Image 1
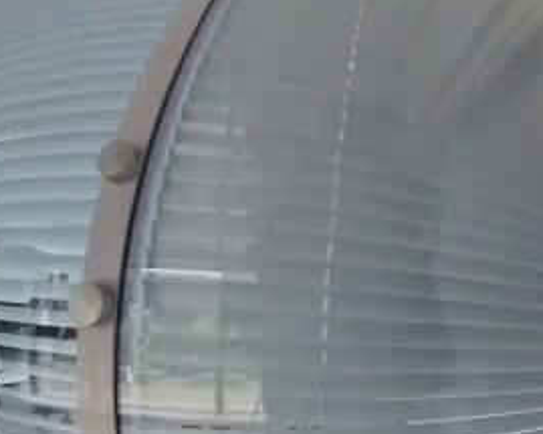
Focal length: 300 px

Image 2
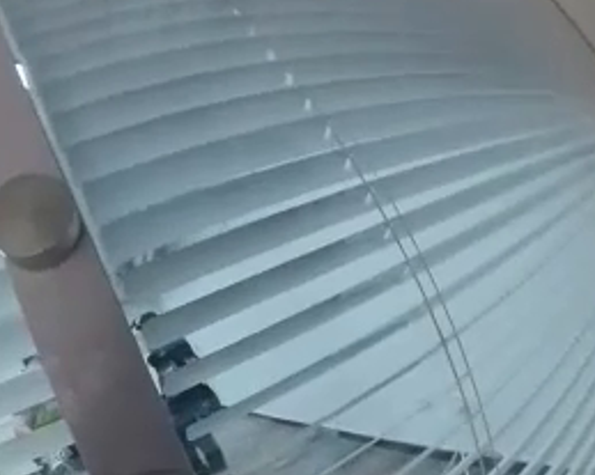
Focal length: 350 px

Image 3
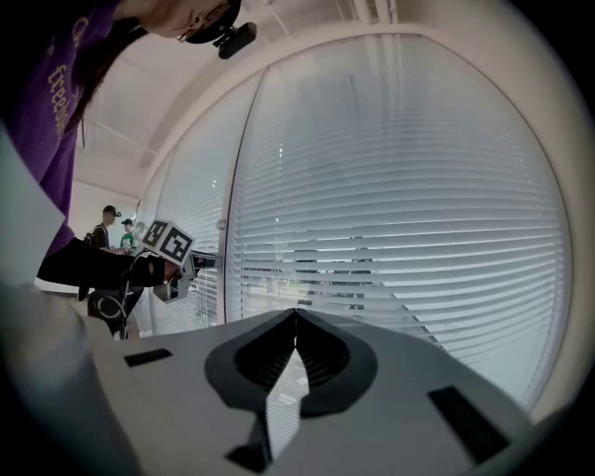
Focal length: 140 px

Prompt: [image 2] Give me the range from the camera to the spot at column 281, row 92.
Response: 8.0in

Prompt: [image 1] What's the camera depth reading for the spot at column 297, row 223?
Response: 10.1in

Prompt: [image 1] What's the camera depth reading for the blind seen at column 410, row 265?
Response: 9.4in

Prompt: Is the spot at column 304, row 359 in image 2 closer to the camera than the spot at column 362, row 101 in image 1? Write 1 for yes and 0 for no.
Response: 1

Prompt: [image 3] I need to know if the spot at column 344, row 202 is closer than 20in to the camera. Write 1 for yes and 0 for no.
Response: 1

